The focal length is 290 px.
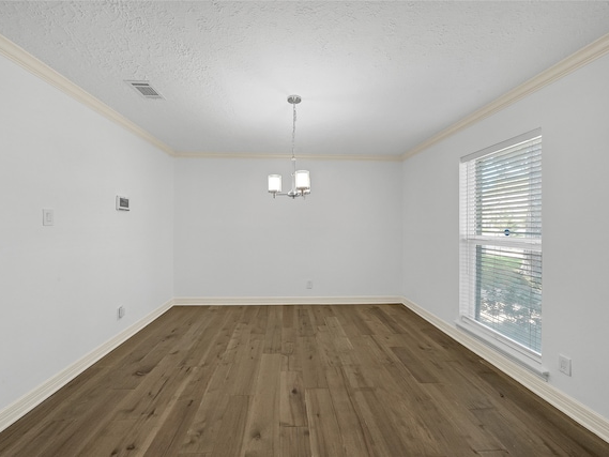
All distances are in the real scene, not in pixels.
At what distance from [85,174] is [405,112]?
315cm

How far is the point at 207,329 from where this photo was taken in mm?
3594

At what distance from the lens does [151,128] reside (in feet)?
11.6

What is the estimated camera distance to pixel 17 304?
1.93 meters

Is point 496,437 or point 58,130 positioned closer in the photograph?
point 496,437

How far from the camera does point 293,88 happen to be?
2.43m

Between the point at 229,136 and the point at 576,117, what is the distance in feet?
11.1

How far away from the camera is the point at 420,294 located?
14.0ft

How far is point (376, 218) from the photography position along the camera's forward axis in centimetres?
484

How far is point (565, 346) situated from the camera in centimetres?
205

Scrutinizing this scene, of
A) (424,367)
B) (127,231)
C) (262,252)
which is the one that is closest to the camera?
(424,367)

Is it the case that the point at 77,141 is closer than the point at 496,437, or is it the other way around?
the point at 496,437

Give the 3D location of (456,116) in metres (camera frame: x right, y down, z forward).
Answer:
(1.62, -1.20, 3.08)

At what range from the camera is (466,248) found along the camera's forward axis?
3.28 m

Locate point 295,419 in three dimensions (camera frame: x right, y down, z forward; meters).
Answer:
(-0.06, 1.27, 1.91)

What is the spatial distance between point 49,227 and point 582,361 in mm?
3953

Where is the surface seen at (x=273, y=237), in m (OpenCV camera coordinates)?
(-0.51, 0.14, 4.74)

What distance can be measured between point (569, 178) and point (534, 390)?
1630 millimetres

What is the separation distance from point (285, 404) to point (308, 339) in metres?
1.21

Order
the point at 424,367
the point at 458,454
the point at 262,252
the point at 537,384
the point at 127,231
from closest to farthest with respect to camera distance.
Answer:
the point at 458,454, the point at 537,384, the point at 424,367, the point at 127,231, the point at 262,252

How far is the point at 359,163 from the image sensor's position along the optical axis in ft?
15.8

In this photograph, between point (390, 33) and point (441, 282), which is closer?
point (390, 33)

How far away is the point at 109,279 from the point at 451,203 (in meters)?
3.93
